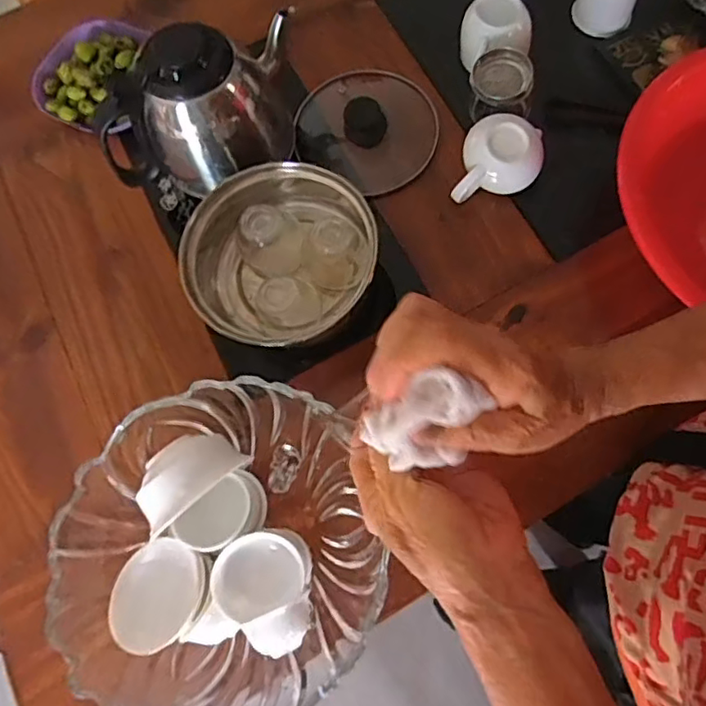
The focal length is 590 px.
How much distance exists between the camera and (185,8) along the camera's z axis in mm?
687

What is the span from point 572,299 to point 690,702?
1.095 ft

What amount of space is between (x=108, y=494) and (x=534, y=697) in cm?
35.0

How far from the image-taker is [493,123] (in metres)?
0.529

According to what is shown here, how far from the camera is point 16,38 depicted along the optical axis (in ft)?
2.297

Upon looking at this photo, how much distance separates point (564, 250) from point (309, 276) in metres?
0.248

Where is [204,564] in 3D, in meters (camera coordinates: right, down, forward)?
(-0.102, 0.150, 0.475)

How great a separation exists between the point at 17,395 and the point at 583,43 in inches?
26.63

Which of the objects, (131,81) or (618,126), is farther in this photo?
(618,126)

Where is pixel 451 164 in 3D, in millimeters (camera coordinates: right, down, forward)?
(103, -196, 580)

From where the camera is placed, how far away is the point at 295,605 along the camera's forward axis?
44.9 cm

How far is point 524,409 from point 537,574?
0.083 metres

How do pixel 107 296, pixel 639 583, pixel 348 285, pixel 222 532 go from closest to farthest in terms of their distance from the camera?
pixel 639 583, pixel 222 532, pixel 348 285, pixel 107 296

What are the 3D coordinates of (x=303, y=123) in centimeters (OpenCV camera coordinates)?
(-5.2, -25.6, 64.4)

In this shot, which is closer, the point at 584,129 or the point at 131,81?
the point at 131,81

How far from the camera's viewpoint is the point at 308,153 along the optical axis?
67.5 centimetres

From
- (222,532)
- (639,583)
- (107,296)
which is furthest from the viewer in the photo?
(107,296)

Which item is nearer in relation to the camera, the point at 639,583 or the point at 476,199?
the point at 639,583

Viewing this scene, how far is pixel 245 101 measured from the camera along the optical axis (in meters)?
0.537

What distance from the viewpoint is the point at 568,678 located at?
0.283 metres

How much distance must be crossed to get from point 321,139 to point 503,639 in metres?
0.540

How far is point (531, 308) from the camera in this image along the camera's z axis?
1.783 feet

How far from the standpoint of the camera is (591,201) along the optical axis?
54.6 centimetres
